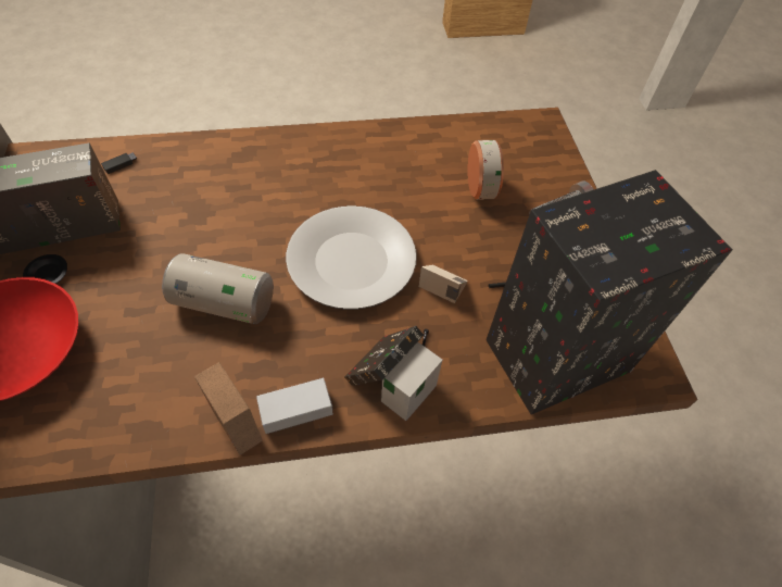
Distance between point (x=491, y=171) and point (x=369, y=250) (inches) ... 8
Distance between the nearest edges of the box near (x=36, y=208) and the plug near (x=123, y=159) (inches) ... 2
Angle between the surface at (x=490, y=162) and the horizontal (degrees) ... 32
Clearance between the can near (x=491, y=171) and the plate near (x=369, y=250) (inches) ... 5
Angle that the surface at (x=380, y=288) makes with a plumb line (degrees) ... 68
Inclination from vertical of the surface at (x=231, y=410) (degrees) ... 89
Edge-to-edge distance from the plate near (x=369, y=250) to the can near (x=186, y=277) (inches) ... 1
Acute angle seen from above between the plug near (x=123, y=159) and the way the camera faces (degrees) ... 49
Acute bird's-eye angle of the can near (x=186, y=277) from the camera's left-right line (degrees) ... 14
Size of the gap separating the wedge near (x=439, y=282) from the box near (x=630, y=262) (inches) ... 3
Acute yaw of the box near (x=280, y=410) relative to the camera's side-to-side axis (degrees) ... 18
